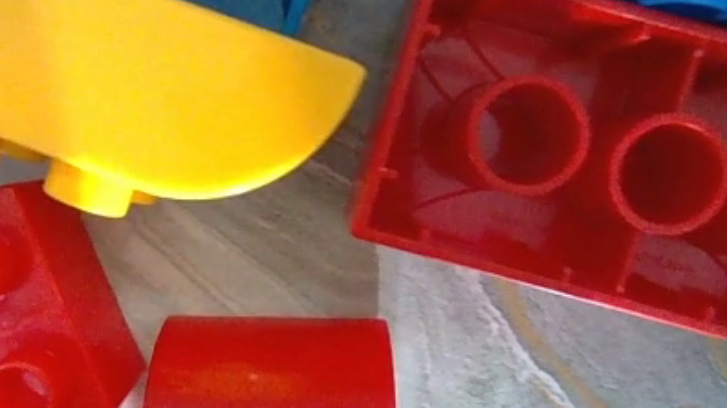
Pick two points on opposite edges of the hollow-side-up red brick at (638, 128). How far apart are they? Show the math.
Actual span ~ 3.1 cm
Endpoints: (593, 298), (668, 21)
Span in pixels = sqrt((668 - 593)**2 + (298 - 21)**2) = 287 px
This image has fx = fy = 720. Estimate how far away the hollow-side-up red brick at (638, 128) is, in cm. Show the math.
Distance from the camera = focal length * actual span / span in pixels = 720 * 3.1 / 287 = 7.8 cm
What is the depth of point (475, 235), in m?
0.095
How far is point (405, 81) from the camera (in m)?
0.076
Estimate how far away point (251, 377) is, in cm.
8.5
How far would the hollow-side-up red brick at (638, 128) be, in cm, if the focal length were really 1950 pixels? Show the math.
Distance from the camera = focal length * actual span / span in pixels = 1950 * 3.1 / 287 = 21.1 cm
